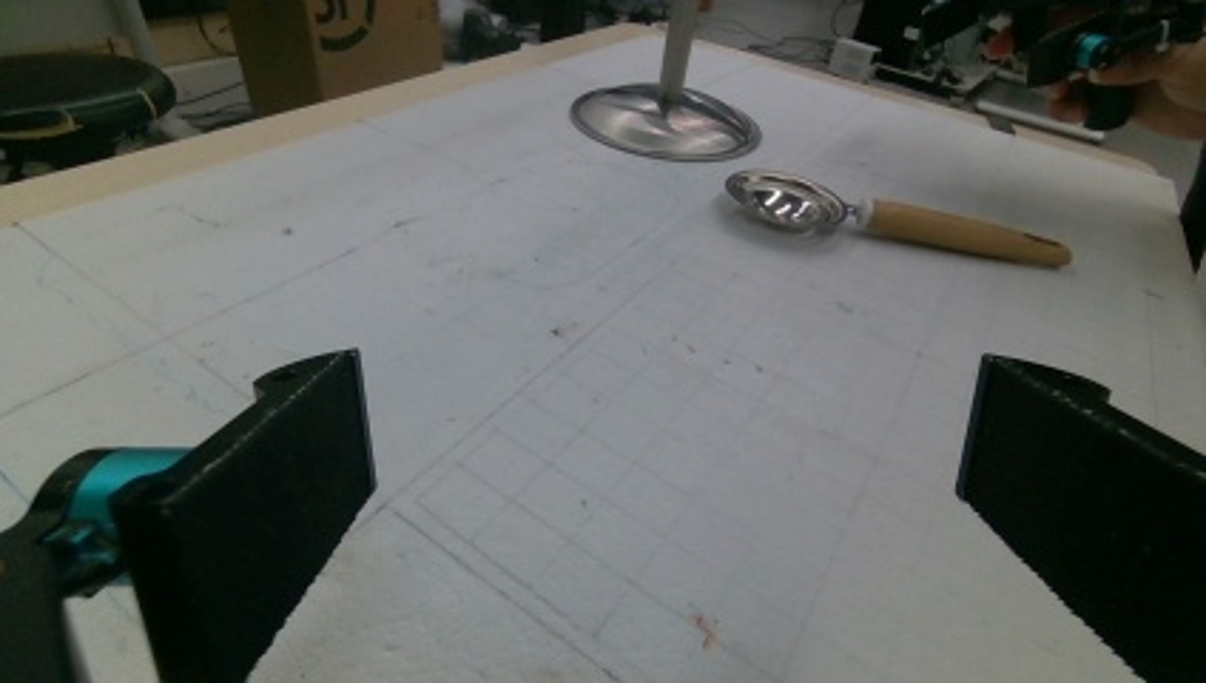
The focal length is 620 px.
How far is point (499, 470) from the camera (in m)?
0.210
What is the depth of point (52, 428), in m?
0.203
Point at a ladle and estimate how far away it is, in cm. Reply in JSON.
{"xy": [792, 203], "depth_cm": 36.5}
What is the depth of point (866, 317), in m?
0.306
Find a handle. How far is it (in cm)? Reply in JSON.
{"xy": [911, 223], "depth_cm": 36.0}
